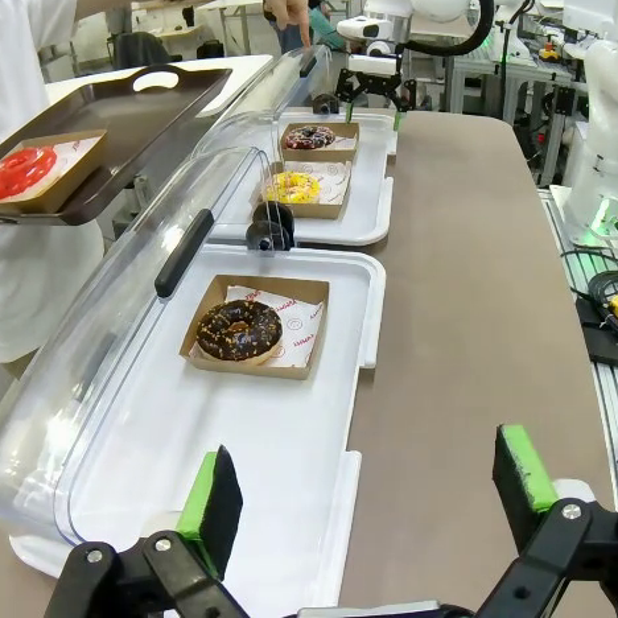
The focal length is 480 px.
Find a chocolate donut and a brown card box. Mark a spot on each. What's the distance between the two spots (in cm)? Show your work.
Chocolate donut: at (240, 330), depth ≈ 51.1 cm
Brown card box: at (305, 291), depth ≈ 56.1 cm
Difference across the image ≈ 8.1 cm
Depth difference = 56.1 - 51.1 = 5.0 cm
Total distance = √(difference across the image² + depth difference²) = √(8.1² + 5.0²) = 9.5 cm
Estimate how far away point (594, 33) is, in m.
1.816
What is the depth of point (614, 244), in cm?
85.8
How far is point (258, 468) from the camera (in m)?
0.419
